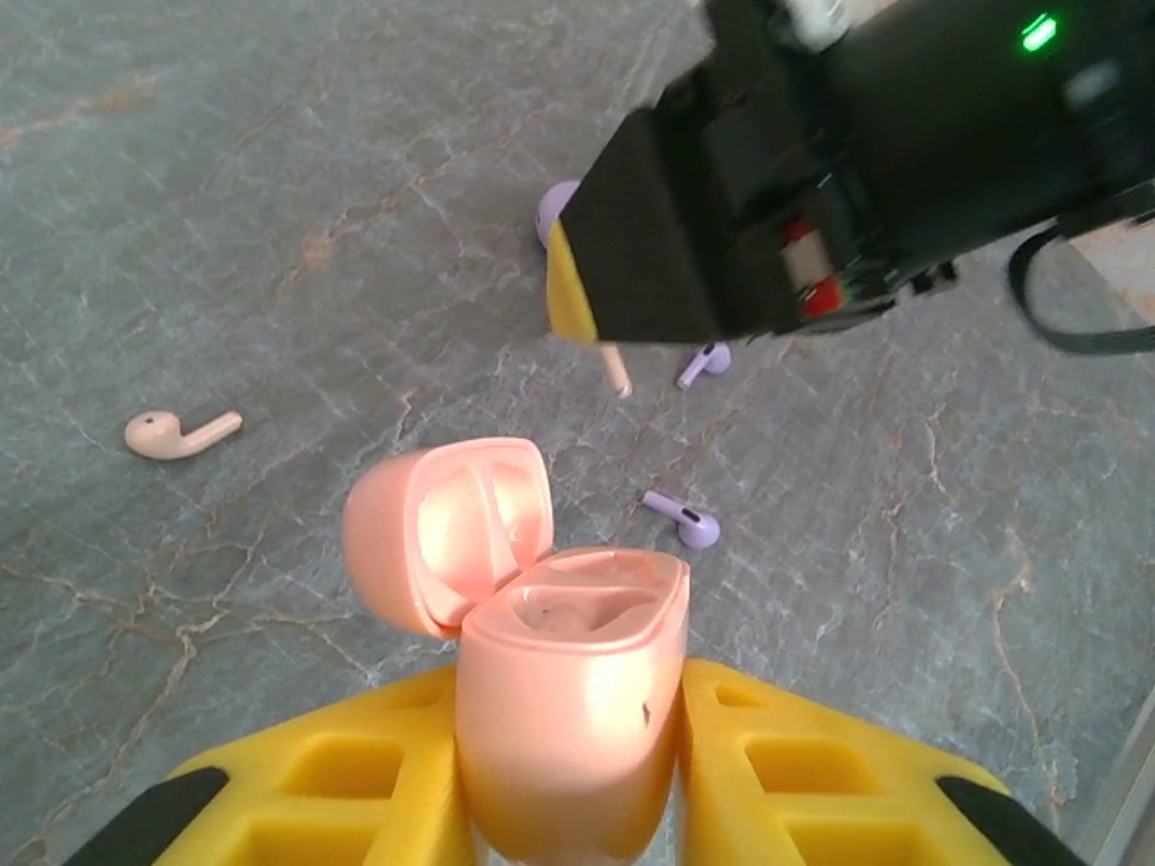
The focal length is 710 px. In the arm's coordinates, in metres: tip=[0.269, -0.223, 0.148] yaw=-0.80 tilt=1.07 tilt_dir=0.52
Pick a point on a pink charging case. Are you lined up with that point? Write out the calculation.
Pink charging case: at (569, 706)
Where the gripper would land if it went straight down: (577, 697)
Gap right in the picture ≈ -0.013 m
Gap up in the picture ≈ -0.007 m
Picture right, in the arm's axes = (cos(yaw), sin(yaw)) = (cos(-0.80), sin(-0.80)) = (0.697, -0.717)
Picture up, in the arm's axes = (-sin(yaw), cos(yaw)) = (0.717, 0.697)
Move = gap right · picture right + gap up · picture up = -0.013 · (0.697, -0.717) + (-0.007) · (0.717, 0.697) = (-0.014, 0.004) m
Target = tip + move = (0.269, -0.223) + (-0.014, 0.004) = (0.255, -0.219) m
Distance to move = √((-0.014)² + 0.004²) = 0.015 m
Lined up (within 0.02 m)? 0.015 < 0.02, so yes
